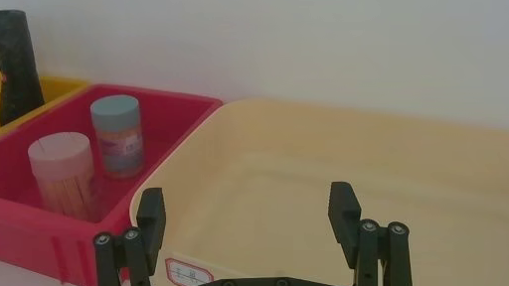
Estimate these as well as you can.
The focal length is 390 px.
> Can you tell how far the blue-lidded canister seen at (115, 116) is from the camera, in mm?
387 millimeters.
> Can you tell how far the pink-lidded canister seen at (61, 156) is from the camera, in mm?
314 millimeters.
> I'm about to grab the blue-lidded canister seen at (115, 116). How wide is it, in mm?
45 millimeters.
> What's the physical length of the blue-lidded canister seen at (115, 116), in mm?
88 millimeters.
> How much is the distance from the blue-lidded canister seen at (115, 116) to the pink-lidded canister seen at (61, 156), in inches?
3.3 inches.
